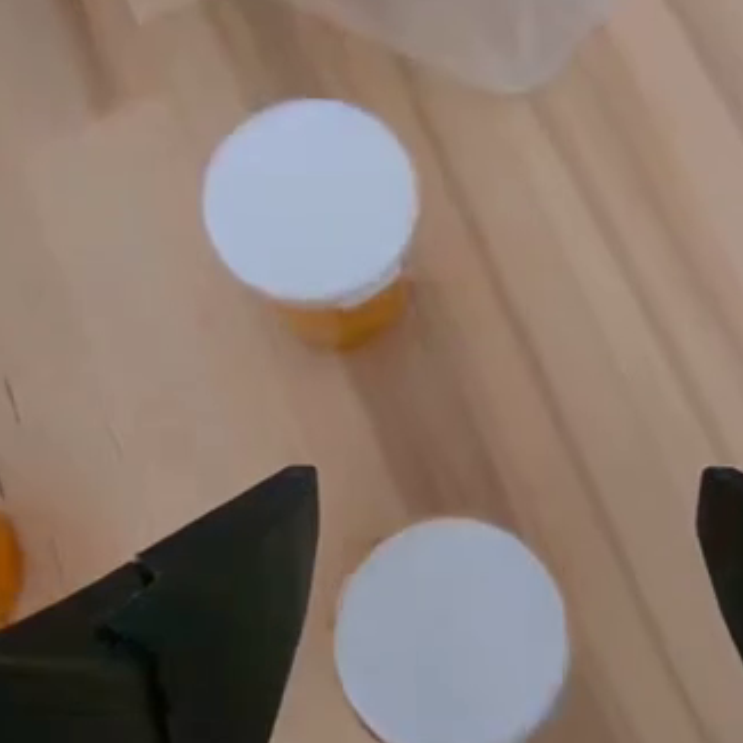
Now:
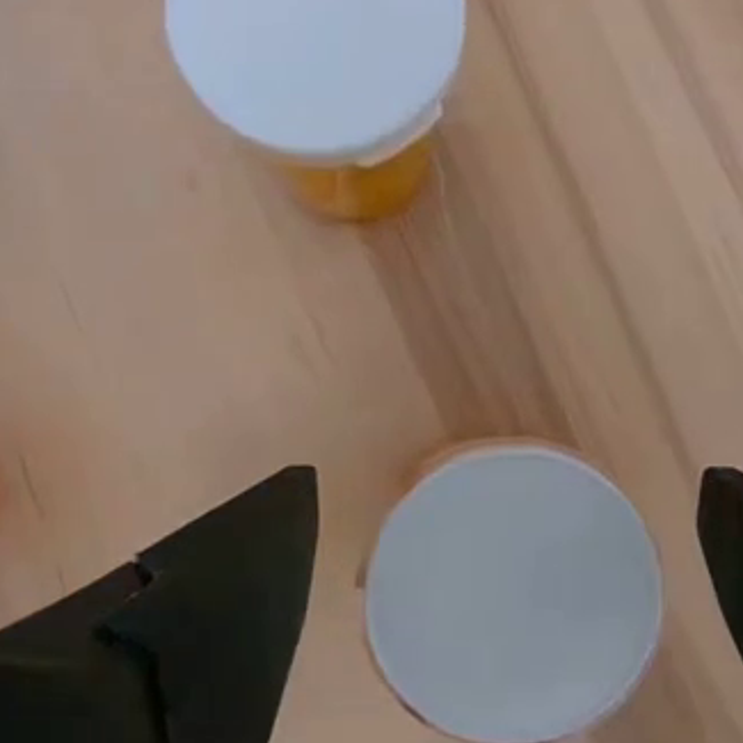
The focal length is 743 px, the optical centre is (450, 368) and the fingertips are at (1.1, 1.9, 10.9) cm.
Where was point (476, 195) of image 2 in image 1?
[438, 330]
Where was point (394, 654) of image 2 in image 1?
[357, 684]
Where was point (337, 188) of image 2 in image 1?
[324, 326]
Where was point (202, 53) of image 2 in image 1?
[230, 228]
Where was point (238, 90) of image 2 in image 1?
[259, 255]
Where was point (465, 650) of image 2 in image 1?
[414, 679]
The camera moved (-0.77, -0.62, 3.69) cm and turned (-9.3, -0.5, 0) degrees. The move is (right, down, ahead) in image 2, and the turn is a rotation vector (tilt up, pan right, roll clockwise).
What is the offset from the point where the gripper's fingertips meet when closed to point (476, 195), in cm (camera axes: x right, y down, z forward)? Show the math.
In image 1: (438, 330)
Lens distortion: small
Without the rotation = (438, 330) rotated by (9.3, 0.5, 0) degrees = (444, 207)
Shift in x = 444 - 476 = -32 px
Pixels from centre = 444 - 450 = -6 px
Depth = (focal length * move right - pixels from centre * move ahead) / shift = (743 * (-0.77) - (-6) * 3.69) / (-32) = (-572.11 - (-22.14)) / (-32) = -549.97 / (-32) = 17.2 cm
Right of the camera = (x - centre x) * depth / focal length = (476 - 450) * 17.2 / 743 = 0.6 cm
Down from the camera = (y - centre y) * depth / focal length = (195 - 368) * 17.2 / 743 = -4.0 cm
Offset = (right, down, depth) - fingertips = (0.6, -4.0, 17.2) - (1.1, 1.9, 10.9) = (-0.5, -5.9, 6.3) cm
Is that point where the fingertips would close? no
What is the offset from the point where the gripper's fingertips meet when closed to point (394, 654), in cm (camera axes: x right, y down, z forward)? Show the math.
In image 1: (357, 684)
Lens distortion: small
Without the rotation = (357, 684) rotated by (9.3, 0.5, 0) degrees = (368, 549)
Shift in y = 549 - 654 = -105 px
Pixels from centre = 549 - 368 = 181 px
Depth = (focal length * move down - pixels from centre * move ahead) / shift = (743 * (-0.62) - 181 * 3.69) / (-105) = (-460.66 - 667.89) / (-105) = -1128.55 / (-105) = 10.7 cm
Right of the camera = (x - centre x) * depth / focal length = (394 - 450) * 10.7 / 743 = -0.8 cm
Down from the camera = (y - centre y) * depth / focal length = (654 - 368) * 10.7 / 743 = 4.1 cm
Offset = (right, down, depth) - fingertips = (-0.8, 4.1, 10.7) - (1.1, 1.9, 10.9) = (-1.9, 2.2, -0.2) cm
Is that point where the fingertips would close? no
